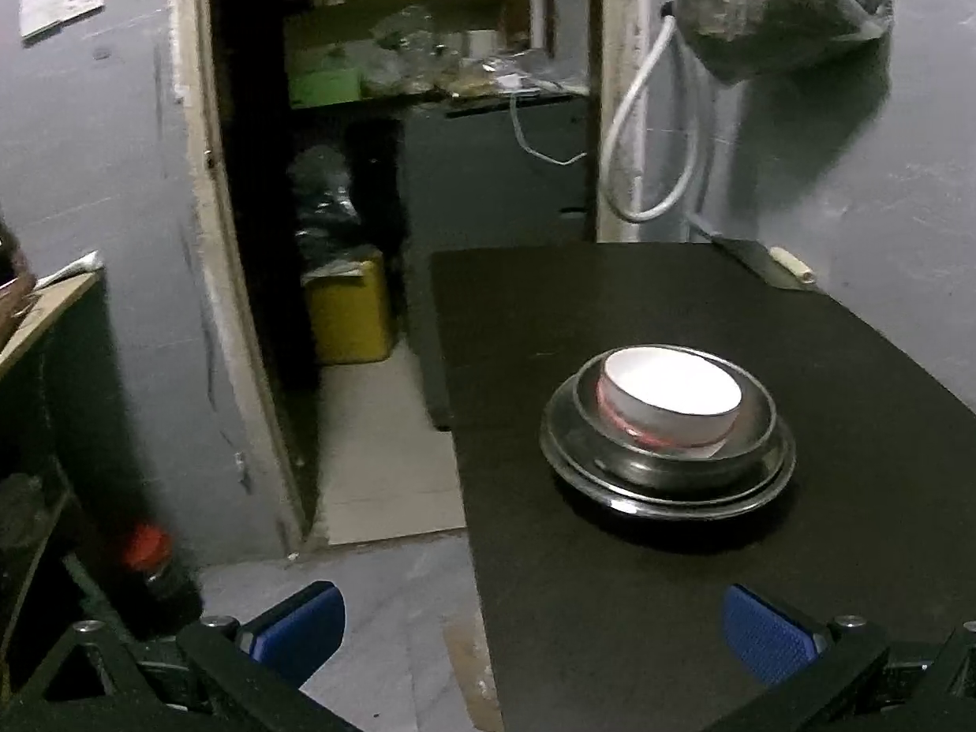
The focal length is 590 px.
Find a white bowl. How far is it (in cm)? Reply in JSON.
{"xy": [665, 394], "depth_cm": 31.7}
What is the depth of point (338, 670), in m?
1.016
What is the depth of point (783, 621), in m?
0.110
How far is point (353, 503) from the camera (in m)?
1.378
